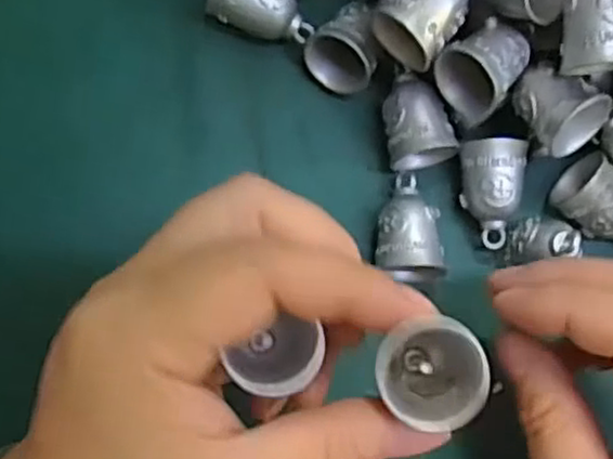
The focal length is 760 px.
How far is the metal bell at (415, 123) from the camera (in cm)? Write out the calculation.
Edge pixels: (410, 75), (410, 172)
Actual span: about 3.4 cm
Span in the image = 172 - 75 = 97 px
Distance from the camera = focal length * actual span / span in the image = 760 * 3.4 / 97 = 26.6 cm
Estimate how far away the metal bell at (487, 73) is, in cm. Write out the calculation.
Edge pixels: (445, 102), (525, 37)
Actual span: about 3.4 cm
Span in the image = sqrt((525 - 445)^2 + (102 - 37)^2) = 103 px
Distance from the camera = focal length * actual span / span in the image = 760 * 3.4 / 103 = 25.1 cm
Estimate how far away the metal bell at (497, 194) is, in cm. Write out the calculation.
Edge pixels: (501, 137), (492, 251)
Actual span: about 4.1 cm
Span in the image = sqrt((501 - 492)^2 + (251 - 137)^2) = 114 px
Distance from the camera = focal length * actual span / span in the image = 760 * 4.1 / 114 = 27.3 cm
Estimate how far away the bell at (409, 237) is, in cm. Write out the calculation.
Edge pixels: (405, 173), (419, 288)
Actual span: about 4.1 cm
Span in the image = sqrt((419 - 405)^2 + (288 - 173)^2) = 116 px
Distance from the camera = focal length * actual span / span in the image = 760 * 4.1 / 116 = 26.9 cm
